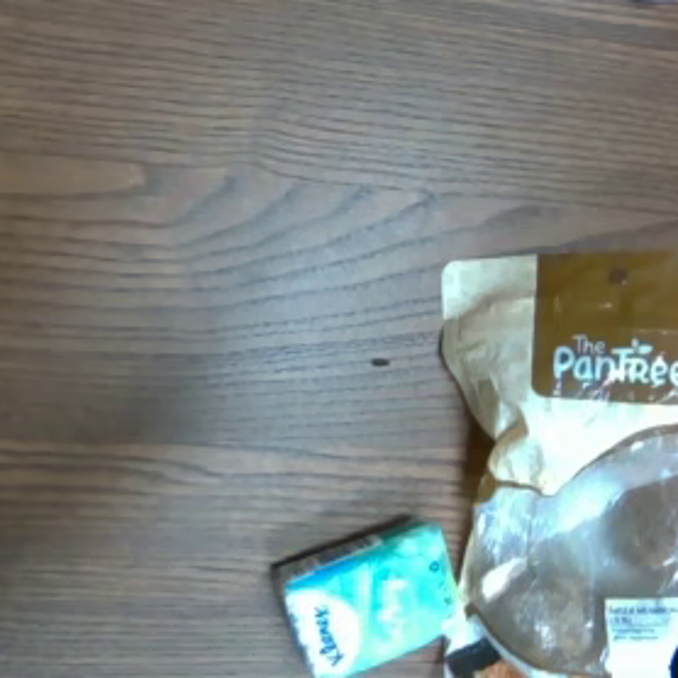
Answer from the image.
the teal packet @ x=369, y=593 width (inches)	3.0
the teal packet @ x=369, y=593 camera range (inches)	13.7
